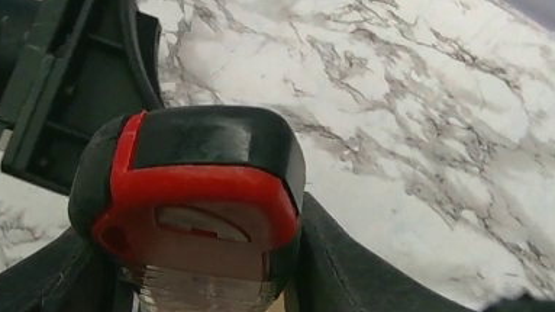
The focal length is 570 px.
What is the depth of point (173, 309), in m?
0.135
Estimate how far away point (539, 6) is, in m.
0.560
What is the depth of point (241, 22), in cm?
58.5
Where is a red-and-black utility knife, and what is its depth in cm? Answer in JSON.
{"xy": [190, 192], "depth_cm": 7.7}
